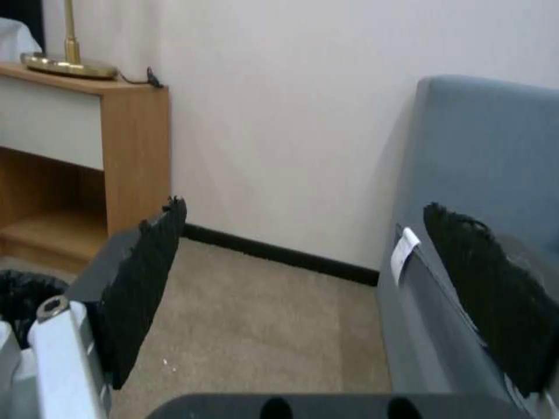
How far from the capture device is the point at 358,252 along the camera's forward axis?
1.058 meters

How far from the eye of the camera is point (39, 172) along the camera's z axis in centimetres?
97.2

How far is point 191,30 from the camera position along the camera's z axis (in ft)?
3.231

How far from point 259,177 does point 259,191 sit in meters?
0.040

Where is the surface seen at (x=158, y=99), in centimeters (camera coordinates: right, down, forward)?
(-41.6, -28.8, 96.9)

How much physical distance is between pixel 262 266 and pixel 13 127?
0.795m

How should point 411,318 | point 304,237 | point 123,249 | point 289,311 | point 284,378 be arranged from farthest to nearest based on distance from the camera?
point 304,237 > point 289,311 > point 284,378 > point 411,318 > point 123,249

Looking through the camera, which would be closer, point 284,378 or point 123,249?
point 123,249

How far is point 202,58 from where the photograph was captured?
39.32 inches

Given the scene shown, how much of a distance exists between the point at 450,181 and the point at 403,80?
29.1cm

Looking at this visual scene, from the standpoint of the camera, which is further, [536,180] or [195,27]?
[195,27]

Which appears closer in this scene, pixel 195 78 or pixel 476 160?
pixel 476 160

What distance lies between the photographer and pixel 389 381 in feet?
2.407

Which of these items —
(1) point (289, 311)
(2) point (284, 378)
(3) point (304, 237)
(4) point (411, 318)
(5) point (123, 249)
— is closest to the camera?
(5) point (123, 249)

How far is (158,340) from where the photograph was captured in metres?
0.732

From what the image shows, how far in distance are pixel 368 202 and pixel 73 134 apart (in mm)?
910

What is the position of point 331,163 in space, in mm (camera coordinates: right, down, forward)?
(178, -127, 1002)

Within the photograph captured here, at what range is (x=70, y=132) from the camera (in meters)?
0.757

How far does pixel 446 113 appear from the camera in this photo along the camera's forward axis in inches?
30.31

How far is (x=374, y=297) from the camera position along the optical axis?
102.4 cm

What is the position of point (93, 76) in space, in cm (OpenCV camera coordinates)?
(-54.2, -29.4, 82.1)

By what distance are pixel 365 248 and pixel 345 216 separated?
0.119 meters

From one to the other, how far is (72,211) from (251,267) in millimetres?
674
